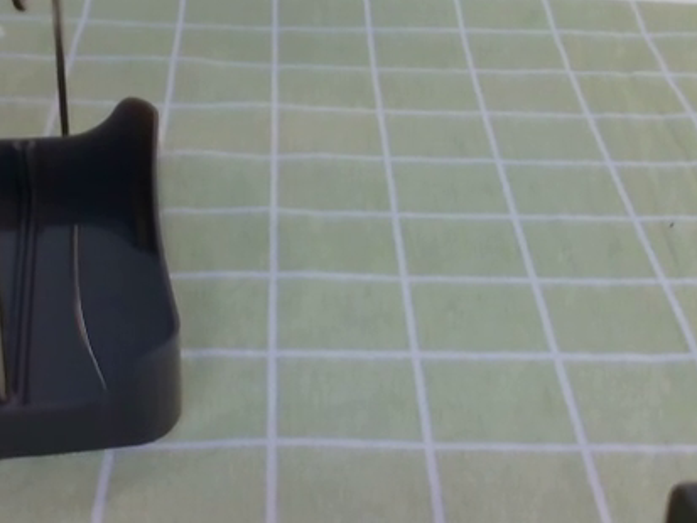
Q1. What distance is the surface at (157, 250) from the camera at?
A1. 406 mm.

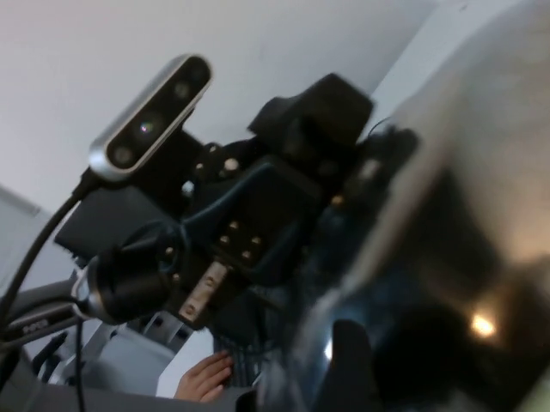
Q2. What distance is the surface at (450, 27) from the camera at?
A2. 1130 mm.

